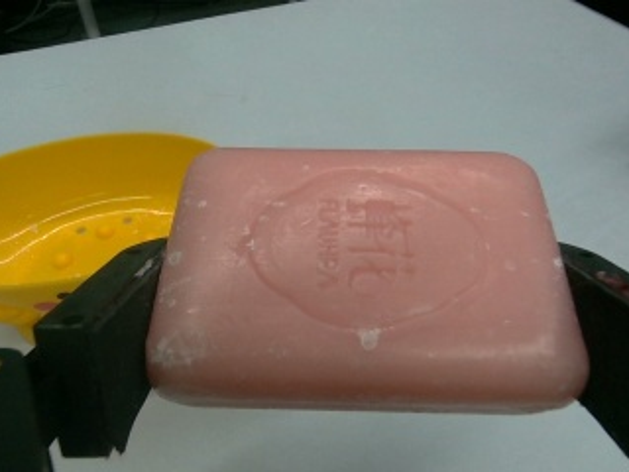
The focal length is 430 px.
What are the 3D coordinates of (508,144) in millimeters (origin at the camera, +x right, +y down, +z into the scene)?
(137, -65, 303)

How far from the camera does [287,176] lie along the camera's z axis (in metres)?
0.084

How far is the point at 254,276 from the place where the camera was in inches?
2.89

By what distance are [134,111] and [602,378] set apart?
292 millimetres

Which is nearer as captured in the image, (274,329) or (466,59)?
(274,329)

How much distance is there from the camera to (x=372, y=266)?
74 millimetres

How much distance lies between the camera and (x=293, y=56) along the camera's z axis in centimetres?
34.9

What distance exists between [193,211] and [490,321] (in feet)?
0.183

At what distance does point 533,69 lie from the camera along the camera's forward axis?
378 millimetres

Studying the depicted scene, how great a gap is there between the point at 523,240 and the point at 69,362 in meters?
0.077

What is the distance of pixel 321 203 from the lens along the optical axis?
8.1 cm

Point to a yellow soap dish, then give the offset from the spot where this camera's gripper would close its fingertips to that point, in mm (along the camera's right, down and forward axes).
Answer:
(40, 231), offset (-129, -9, 71)

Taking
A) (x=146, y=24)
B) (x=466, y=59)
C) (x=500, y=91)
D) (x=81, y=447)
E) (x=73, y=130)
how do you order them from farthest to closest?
(x=146, y=24) → (x=466, y=59) → (x=500, y=91) → (x=73, y=130) → (x=81, y=447)

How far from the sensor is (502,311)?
0.232 feet

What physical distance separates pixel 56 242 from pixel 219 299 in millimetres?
150

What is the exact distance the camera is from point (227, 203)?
0.265 ft

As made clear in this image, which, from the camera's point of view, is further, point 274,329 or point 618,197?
point 618,197

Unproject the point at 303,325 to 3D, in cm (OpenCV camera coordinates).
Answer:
(-0.2, 1.5, 6.9)
